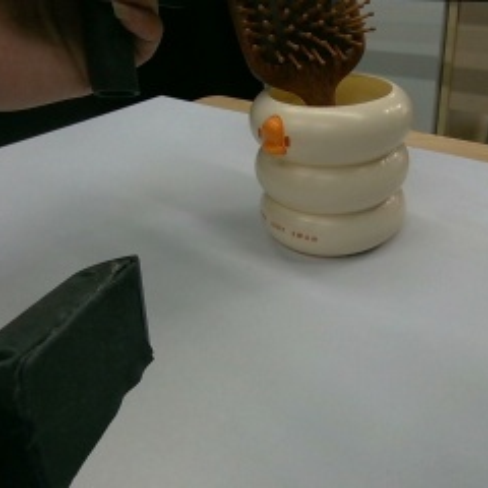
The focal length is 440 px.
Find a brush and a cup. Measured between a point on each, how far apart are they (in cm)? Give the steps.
Brush: pixel (306, 47), depth ≈ 26.5 cm
Cup: pixel (330, 169), depth ≈ 26.0 cm
Offset in the image plane ≈ 7.6 cm
Depth offset = 26.5 − 26.0 = 0.5 cm
Distance = √(offset in the image plane² + depth offset²) = √(7.6² + 0.5²) = 7.6 cm
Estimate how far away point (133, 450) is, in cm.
18.7
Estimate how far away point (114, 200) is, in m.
0.382
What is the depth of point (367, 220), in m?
0.283
